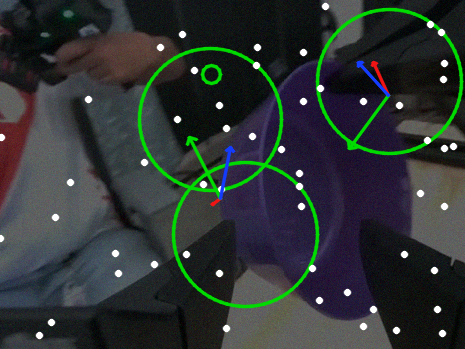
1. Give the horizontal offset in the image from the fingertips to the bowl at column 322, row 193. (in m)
0.017m right
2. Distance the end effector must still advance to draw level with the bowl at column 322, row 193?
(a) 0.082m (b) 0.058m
a
